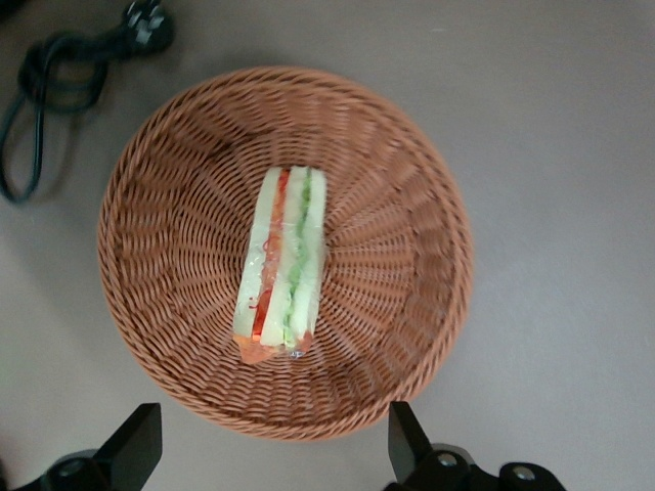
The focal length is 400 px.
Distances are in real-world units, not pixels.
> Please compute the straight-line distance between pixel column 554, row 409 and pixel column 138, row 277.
385 millimeters
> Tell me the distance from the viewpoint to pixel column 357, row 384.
339 millimeters
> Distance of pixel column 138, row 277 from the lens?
335 millimeters
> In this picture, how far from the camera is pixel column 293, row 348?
235 millimeters
